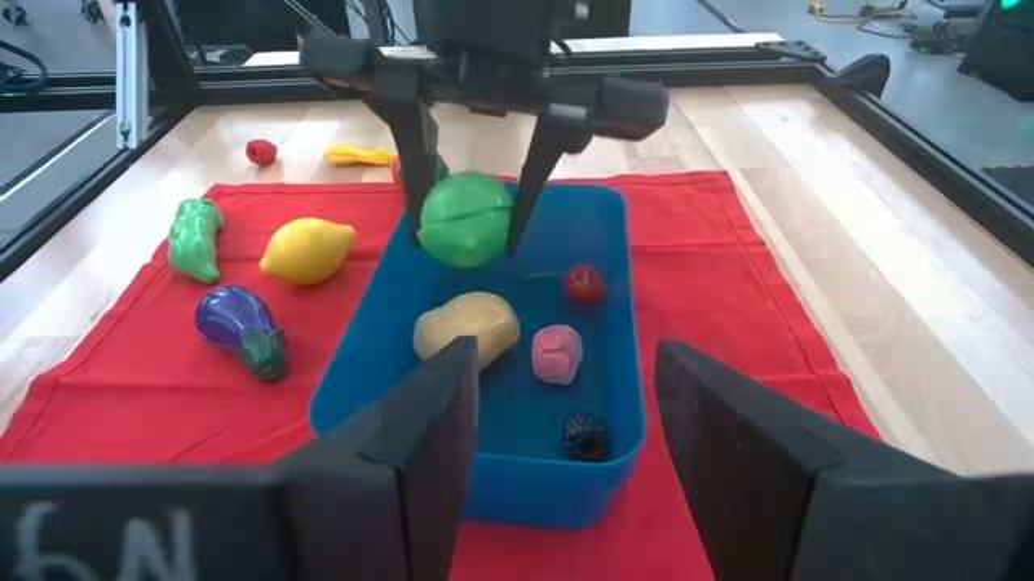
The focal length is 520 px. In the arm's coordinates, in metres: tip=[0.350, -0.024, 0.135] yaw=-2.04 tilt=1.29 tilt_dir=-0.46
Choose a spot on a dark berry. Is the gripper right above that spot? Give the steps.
Dark berry: pixel (585, 434)
Going straight down, the gripper lands: below the picture
Error right in the picture ≈ 0.017 m
Error up in the picture ≈ 0.076 m
Picture right, in the arm's axes = (cos(yaw), sin(yaw)) = (cos(-2.04), sin(-2.04)) = (-0.452, -0.892)
Picture up, in the arm's axes = (-sin(yaw), cos(yaw)) = (0.892, -0.452)
Move = error right × picture right + error up × picture up = 0.017 × (-0.452, -0.892) + 0.076 × (0.892, -0.452) = (0.060, -0.050) m
Goal = tip + move = (0.350, -0.024) + (0.060, -0.050) = (0.410, -0.074) m
Length of the move = √(0.060² + (-0.050)²) = 0.078 m
Lined up (within 0.02 m)? 0.078 ≥ 0.02, so no
